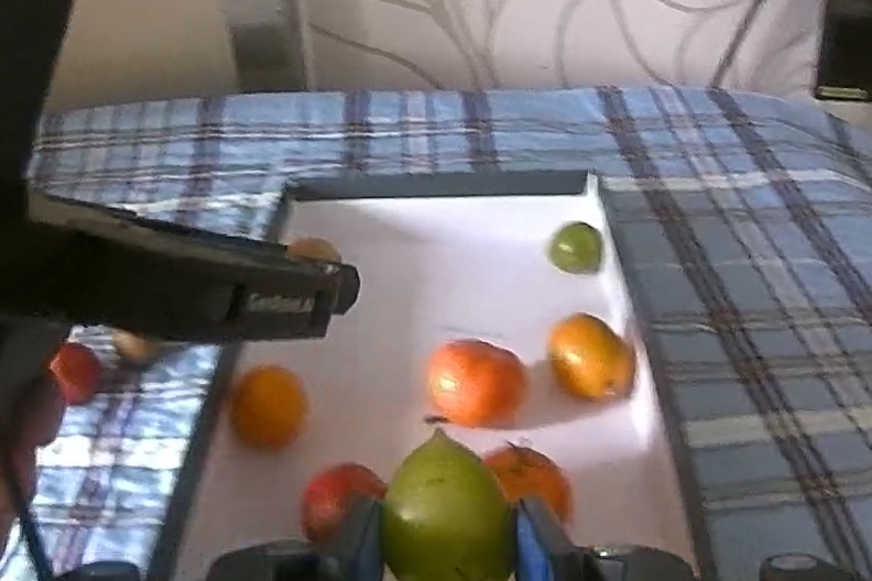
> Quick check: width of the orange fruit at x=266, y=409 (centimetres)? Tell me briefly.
The orange fruit at x=266, y=409 measures 3.1 centimetres across.
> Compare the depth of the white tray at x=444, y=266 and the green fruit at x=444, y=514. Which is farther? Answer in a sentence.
Between the green fruit at x=444, y=514 and the white tray at x=444, y=266, the one that lies farther from the camera is the white tray.
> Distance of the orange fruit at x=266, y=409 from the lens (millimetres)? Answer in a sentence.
The camera sees the orange fruit at x=266, y=409 at a depth of 318 millimetres.
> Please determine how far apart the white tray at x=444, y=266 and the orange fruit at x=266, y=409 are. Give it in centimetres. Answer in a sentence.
The 3D distance between the white tray at x=444, y=266 and the orange fruit at x=266, y=409 comes to 14.6 centimetres.
